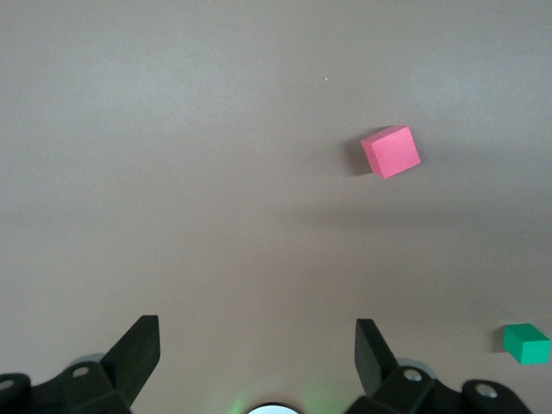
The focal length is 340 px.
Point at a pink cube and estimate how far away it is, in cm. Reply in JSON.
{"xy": [390, 151], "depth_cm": 49.3}
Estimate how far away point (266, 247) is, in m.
0.598
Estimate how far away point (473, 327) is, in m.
0.645
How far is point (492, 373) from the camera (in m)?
0.675
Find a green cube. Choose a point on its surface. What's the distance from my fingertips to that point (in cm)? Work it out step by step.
Where the fingertips would meet: pixel (257, 337), depth ≈ 16.4 cm
Green cube: pixel (526, 342), depth ≈ 60.4 cm
Ahead = object depth - fingertip depth = 60.4 - 16.4 = 44.0 cm
Right of the fingertips ≈ 46.2 cm
Down from the fingertips ≈ 17.9 cm
Straight-line distance = √(ahead² + right² + down²) = √(44.0² + 46.2² + 17.9²) = 66.3 cm
